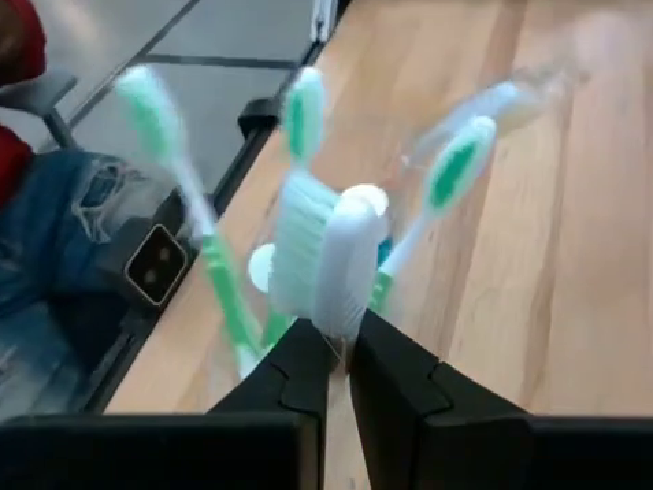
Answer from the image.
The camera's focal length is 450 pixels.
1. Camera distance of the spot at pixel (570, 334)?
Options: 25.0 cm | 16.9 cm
25.0 cm
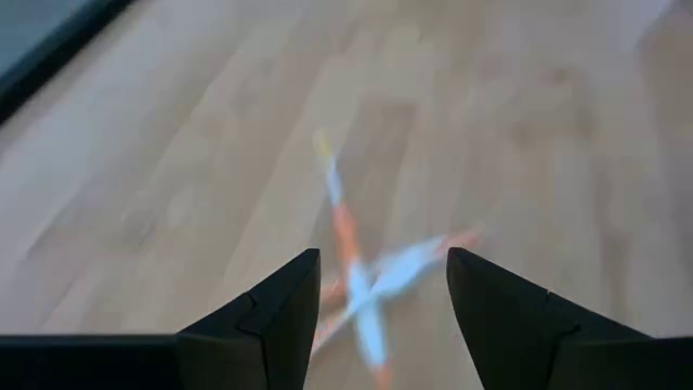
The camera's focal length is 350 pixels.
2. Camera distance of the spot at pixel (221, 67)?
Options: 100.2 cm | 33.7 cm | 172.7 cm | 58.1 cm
33.7 cm
